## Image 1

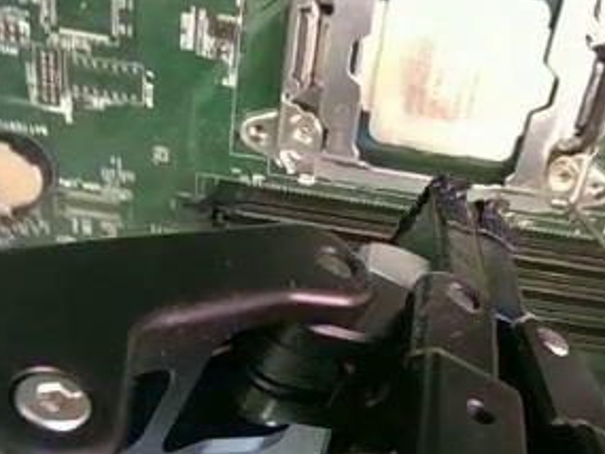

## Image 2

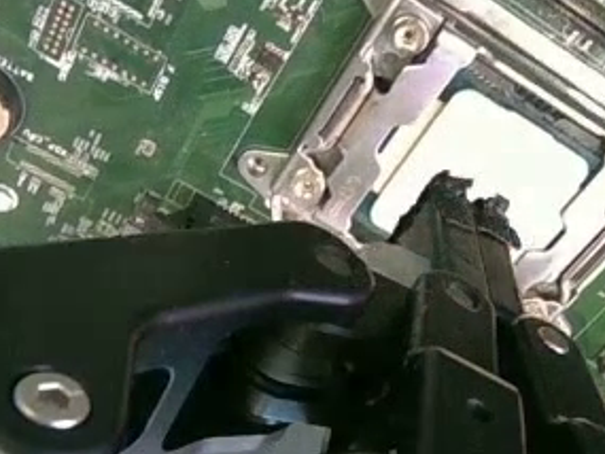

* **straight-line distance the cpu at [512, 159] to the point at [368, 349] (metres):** 0.100
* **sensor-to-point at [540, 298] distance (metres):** 0.218
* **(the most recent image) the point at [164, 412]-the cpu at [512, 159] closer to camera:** point at [164, 412]
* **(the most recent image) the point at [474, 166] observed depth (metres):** 0.198
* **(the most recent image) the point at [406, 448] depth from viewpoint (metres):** 0.083
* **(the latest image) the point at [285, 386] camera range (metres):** 0.107
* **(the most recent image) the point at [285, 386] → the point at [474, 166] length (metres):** 0.107
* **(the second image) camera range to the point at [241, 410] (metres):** 0.106
